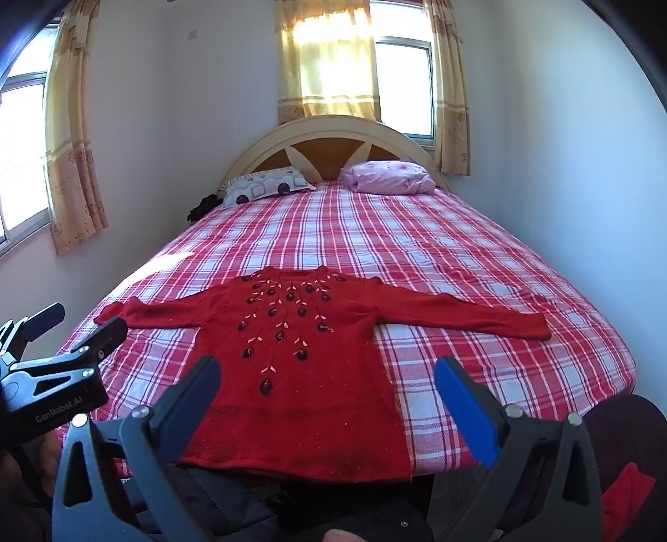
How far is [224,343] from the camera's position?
0.46m

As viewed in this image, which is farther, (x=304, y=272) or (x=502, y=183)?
(x=502, y=183)

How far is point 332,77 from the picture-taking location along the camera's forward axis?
145.9 cm

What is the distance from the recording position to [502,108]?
138.2 centimetres

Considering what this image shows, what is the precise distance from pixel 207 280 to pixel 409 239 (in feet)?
2.20

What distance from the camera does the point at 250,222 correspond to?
1.13 meters

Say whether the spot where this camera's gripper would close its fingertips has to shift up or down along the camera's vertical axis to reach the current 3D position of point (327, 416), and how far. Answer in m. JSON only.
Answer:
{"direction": "down", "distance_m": 0.147}

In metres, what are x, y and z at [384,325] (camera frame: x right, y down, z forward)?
(0.111, 0.078, 0.479)

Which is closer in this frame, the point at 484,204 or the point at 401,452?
the point at 401,452

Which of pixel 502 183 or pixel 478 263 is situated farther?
pixel 502 183

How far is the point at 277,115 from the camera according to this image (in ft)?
5.50

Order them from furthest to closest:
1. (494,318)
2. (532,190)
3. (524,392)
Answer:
(532,190) → (494,318) → (524,392)

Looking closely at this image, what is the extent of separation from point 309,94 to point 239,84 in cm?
60.5

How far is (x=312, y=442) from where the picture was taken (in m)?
0.29

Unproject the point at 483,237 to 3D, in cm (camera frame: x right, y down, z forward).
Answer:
(63.4, -19.4, 87.7)

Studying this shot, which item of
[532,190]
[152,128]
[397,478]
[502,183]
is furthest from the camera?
[502,183]

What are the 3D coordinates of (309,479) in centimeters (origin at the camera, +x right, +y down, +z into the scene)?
(-2.0, 24.5, 25.5)

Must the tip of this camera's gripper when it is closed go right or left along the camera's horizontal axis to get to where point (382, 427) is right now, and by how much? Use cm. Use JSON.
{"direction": "right", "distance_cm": 7.6}

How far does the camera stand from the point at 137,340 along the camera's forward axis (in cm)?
46.6

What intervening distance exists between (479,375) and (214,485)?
1.423ft

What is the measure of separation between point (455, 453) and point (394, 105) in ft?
7.20

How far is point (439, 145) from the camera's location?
1.65m

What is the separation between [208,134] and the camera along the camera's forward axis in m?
1.74

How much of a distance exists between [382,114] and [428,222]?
1.28 m

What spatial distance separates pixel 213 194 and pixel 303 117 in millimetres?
976

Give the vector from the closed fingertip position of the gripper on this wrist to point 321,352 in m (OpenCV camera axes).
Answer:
(-0.009, 0.080, 0.306)

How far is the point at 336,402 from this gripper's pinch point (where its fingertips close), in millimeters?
252
